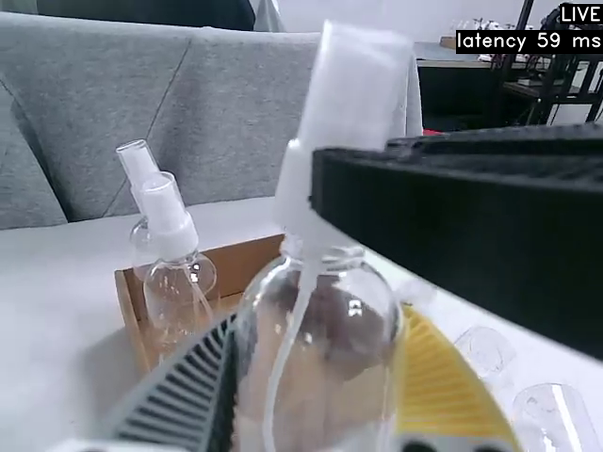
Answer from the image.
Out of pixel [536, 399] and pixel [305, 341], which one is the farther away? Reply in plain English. It would be pixel [536, 399].
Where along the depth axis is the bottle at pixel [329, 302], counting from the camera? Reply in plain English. Close to 96 mm.
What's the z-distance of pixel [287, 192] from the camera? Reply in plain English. Somewhere near 100 mm.
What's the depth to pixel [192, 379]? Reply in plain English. Roughly 89 mm.
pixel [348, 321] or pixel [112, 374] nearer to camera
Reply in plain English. Pixel [348, 321] is in front.
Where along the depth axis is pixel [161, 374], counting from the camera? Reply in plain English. Depth: 88 mm.
